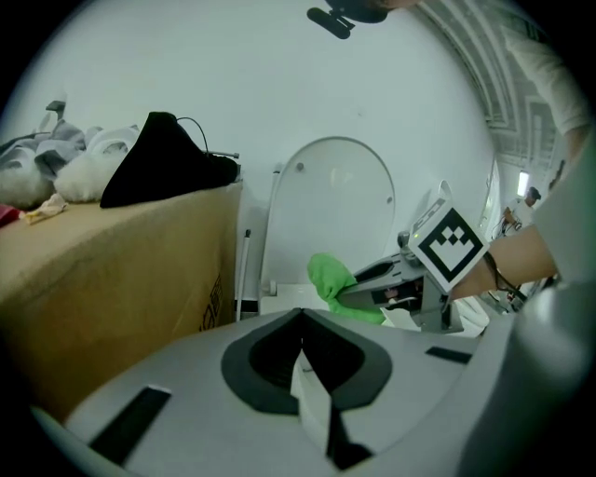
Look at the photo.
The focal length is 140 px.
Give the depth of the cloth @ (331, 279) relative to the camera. 19.2 cm.
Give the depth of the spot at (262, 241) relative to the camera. 56.7 cm.
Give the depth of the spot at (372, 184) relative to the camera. 33.1 cm.
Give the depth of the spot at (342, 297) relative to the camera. 18.5 cm.
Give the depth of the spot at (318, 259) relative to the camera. 21.2 cm.
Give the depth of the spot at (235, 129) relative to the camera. 38.1 cm.
